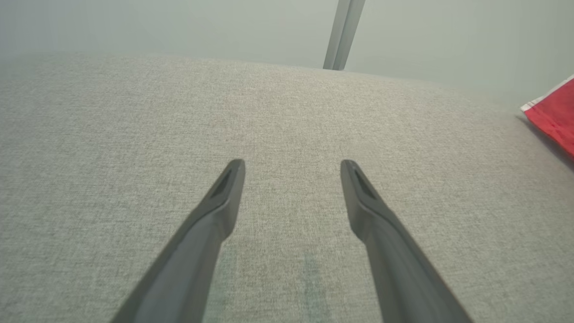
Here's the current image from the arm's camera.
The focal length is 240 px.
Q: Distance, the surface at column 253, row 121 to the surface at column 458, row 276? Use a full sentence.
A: The surface at column 253, row 121 and the surface at column 458, row 276 are 7.6 in apart.
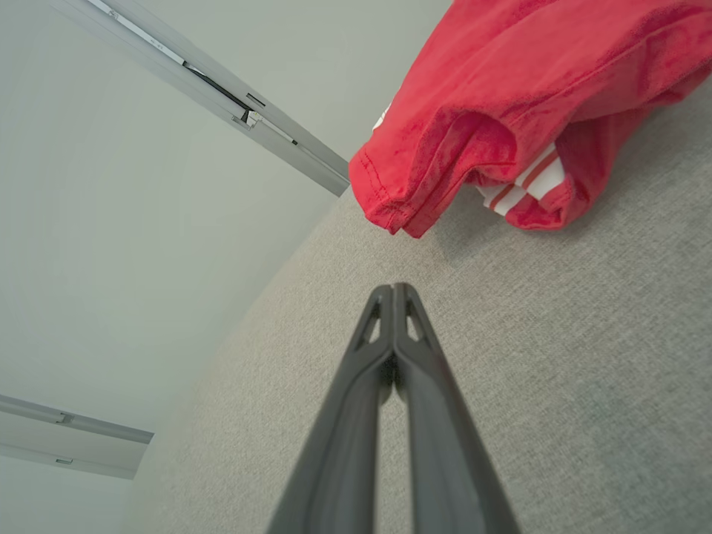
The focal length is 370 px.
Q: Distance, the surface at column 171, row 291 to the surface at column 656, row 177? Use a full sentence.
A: The surface at column 171, row 291 and the surface at column 656, row 177 are 36.1 in apart.
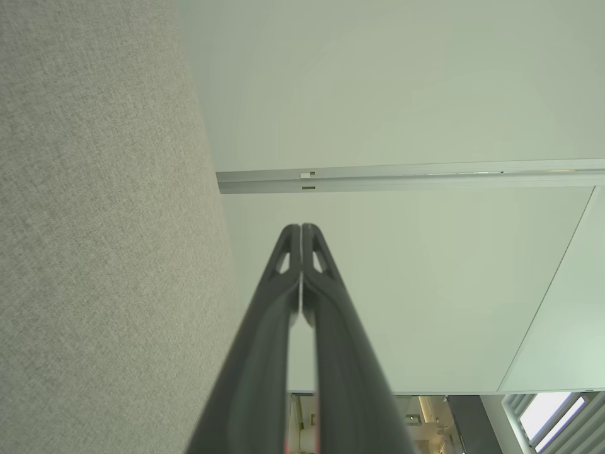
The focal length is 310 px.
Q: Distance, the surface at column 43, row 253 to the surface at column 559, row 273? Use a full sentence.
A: The surface at column 43, row 253 and the surface at column 559, row 273 are 44.2 in apart.
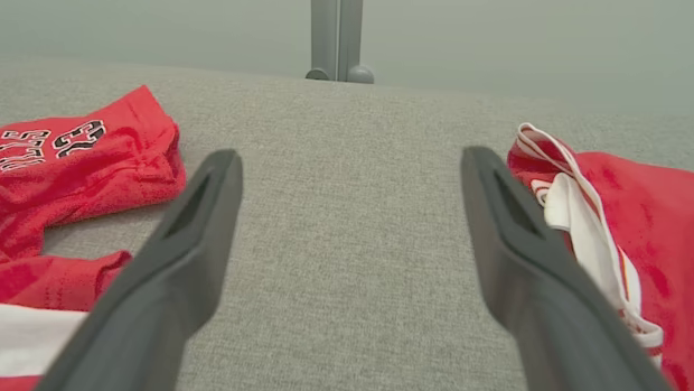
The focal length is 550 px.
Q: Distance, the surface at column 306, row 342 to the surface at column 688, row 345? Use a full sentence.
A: The surface at column 306, row 342 and the surface at column 688, row 345 are 5.9 in apart.
